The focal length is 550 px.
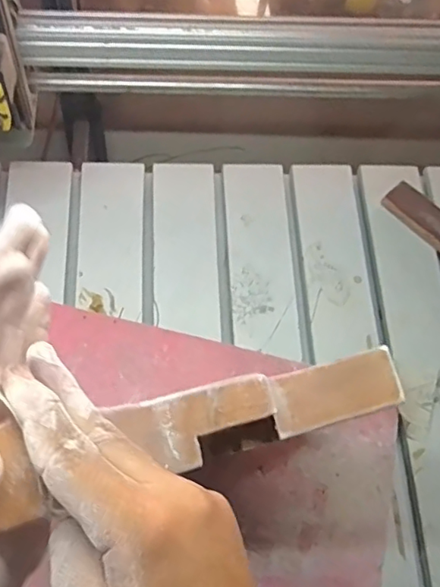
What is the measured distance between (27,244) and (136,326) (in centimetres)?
48.4

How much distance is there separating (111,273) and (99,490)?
1.877 feet

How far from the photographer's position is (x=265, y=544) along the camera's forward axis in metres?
0.595

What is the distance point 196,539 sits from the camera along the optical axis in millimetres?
188

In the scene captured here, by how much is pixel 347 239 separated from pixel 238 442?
1.576ft

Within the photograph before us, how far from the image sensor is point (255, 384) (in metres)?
0.334

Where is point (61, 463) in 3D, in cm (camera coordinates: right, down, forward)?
(-5.9, 6.3, 19.4)

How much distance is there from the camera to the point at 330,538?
600mm

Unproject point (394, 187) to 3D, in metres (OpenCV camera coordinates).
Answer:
(0.250, -0.148, 0.840)

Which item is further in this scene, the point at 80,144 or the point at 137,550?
the point at 80,144

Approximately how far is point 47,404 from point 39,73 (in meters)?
0.602

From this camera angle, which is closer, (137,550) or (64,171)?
(137,550)

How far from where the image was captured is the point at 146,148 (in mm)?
1015

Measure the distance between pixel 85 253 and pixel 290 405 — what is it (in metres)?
0.445

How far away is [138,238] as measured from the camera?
0.773m

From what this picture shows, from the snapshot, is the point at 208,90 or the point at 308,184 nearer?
the point at 208,90

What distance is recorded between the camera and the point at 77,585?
186mm

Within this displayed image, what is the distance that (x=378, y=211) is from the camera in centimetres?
82.8

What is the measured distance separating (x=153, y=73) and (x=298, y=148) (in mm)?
508

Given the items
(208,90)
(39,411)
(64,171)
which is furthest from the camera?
(64,171)

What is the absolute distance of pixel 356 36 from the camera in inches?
26.44

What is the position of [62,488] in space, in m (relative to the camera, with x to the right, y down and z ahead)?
(-0.058, 0.071, 0.191)

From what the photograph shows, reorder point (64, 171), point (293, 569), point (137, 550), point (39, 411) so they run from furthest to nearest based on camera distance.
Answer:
point (64, 171)
point (293, 569)
point (39, 411)
point (137, 550)
